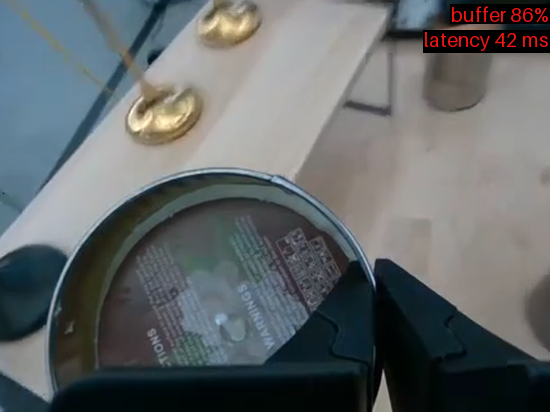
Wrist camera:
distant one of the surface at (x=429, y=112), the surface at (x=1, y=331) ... the surface at (x=429, y=112)
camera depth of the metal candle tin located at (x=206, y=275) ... 12.4 centimeters
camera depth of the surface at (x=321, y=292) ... 11.4 centimeters
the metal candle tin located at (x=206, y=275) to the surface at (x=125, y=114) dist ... 31.6 centimeters
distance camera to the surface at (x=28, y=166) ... 202.3 centimeters
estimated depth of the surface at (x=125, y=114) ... 39.8 centimeters
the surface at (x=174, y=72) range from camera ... 41.5 centimeters
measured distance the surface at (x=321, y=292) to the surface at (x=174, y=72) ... 35.6 centimeters
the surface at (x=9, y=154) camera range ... 210.7 centimeters
